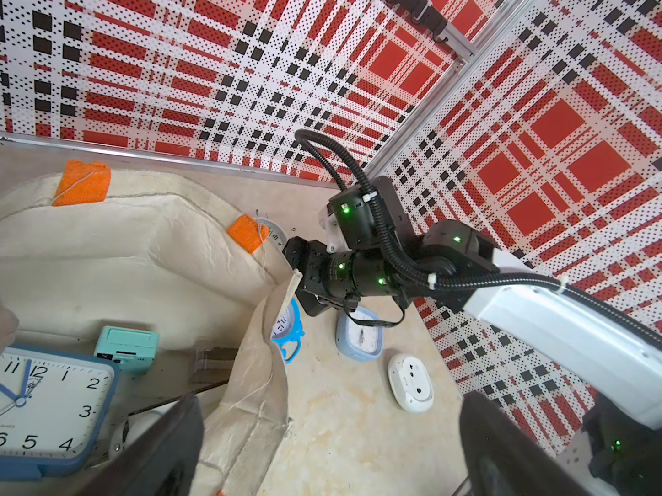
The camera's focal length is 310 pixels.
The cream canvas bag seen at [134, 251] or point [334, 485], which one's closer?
The closer one is the cream canvas bag seen at [134, 251].
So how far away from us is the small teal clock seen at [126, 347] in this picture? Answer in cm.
Estimated at 35.8cm.
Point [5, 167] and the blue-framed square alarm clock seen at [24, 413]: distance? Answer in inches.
My estimate is 13.3in.
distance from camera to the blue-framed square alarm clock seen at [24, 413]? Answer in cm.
I'd say 30.7cm.
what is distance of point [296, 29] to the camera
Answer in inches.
I'd say 21.3in.
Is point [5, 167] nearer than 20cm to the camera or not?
No
